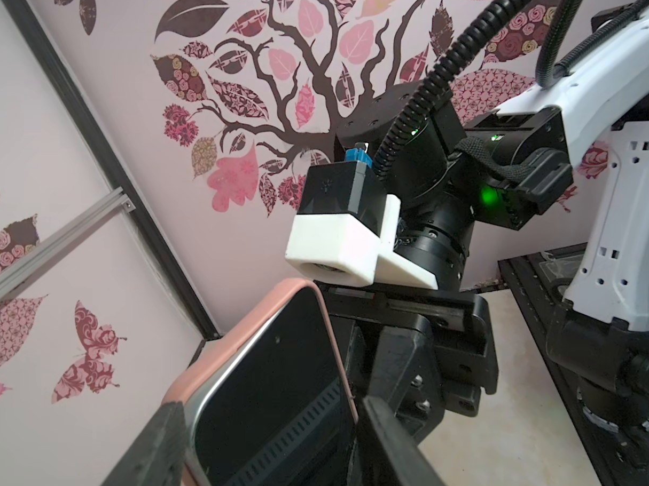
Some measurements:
the phone near column 272, row 399 vs the spot at column 464, row 391 farther: the spot at column 464, row 391
depth at the spot at column 549, row 337: 47 cm
the spot at column 634, row 415 distance from lens: 47 cm
viewer distance to the spot at column 367, row 350: 21 cm
the phone near column 272, row 399 / the spot at column 634, row 415 distance: 51 cm
the spot at column 87, row 33 depth value: 64 cm
farther of the spot at column 8, row 425 and the spot at column 362, row 260: the spot at column 8, row 425
